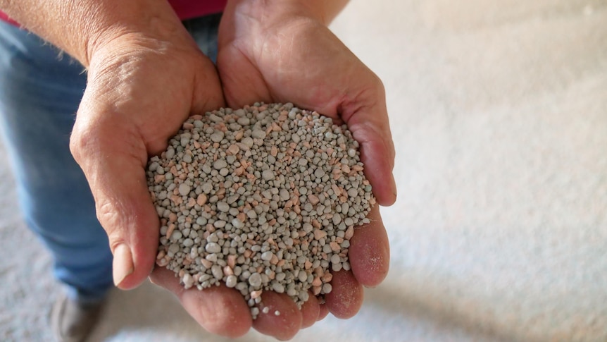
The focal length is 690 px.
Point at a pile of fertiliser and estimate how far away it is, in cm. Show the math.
Location: (259, 200)
Opposite edges: (158, 209), (371, 194)
Apparent size = sqrt((371 - 158)^2 + (209 - 194)^2) = 214 px
True size: about 10.2 cm
Depth = focal length * true size / apparent size = 690 * 10.2 / 214 = 32.9 cm
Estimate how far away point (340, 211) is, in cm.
33.7
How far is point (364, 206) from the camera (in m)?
0.340
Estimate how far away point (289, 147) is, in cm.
34.7
